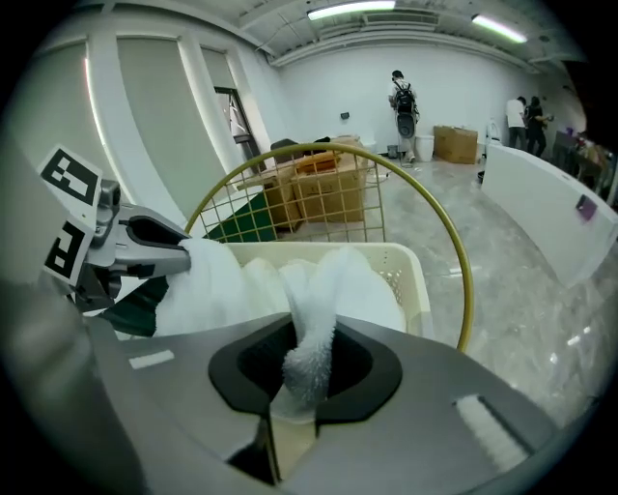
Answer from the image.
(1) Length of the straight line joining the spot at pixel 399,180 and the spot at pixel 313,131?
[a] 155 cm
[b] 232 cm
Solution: [b] 232 cm
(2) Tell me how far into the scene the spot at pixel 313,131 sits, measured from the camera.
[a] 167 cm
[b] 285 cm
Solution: [b] 285 cm
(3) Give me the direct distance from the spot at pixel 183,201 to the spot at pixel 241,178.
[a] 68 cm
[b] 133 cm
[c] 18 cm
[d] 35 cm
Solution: [a] 68 cm
